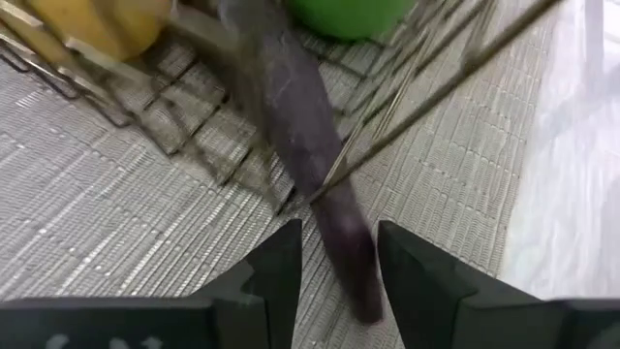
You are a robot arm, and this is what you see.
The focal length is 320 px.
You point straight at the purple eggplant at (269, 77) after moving 2.6 centimeters left and 5.0 centimeters up.
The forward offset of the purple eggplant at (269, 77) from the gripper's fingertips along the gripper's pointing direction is 2.8 centimeters.
